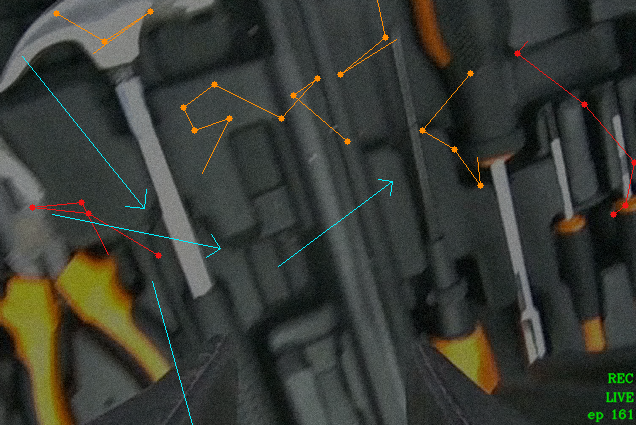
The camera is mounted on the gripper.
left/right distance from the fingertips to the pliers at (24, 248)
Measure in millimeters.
95 to the left
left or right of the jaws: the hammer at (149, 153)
left
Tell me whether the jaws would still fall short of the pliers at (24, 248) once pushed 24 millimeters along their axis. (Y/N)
Y
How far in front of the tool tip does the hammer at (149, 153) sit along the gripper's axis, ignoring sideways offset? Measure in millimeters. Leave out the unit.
86
